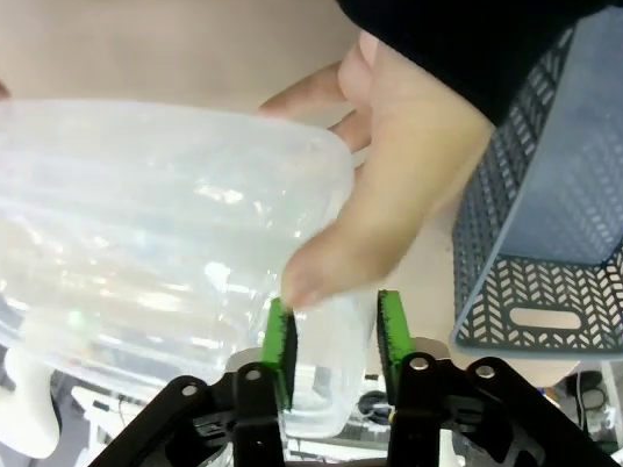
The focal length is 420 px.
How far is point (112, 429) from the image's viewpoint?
1.146 meters

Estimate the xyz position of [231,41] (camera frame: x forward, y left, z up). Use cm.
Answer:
(30.3, 6.3, 15.0)

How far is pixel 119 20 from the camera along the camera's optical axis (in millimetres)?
296

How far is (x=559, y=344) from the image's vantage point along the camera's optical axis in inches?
13.59

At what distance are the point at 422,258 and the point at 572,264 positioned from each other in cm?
17.8

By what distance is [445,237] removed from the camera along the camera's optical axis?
414 millimetres

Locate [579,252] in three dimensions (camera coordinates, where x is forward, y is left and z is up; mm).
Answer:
(401, -297, -22)

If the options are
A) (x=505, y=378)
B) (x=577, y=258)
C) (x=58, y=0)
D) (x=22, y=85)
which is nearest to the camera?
(x=505, y=378)

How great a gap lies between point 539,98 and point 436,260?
0.252 m

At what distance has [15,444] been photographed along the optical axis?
0.604 metres

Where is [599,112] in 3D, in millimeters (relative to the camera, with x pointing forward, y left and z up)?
(290, -246, 104)

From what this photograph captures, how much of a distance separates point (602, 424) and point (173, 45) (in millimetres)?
2955

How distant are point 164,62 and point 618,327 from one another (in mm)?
510

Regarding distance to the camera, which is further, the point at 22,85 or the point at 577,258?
the point at 577,258

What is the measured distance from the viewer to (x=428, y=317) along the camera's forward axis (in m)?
0.509

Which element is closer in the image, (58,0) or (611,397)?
(58,0)

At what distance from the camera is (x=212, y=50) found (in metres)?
0.311

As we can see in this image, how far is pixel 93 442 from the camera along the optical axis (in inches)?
42.77

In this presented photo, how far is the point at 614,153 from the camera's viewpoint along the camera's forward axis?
31.4cm

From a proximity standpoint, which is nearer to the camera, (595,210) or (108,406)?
(595,210)

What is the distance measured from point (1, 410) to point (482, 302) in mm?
866

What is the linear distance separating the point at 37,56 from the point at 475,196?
43.1cm

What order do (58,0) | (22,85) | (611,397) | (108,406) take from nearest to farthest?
(58,0) < (22,85) < (108,406) < (611,397)
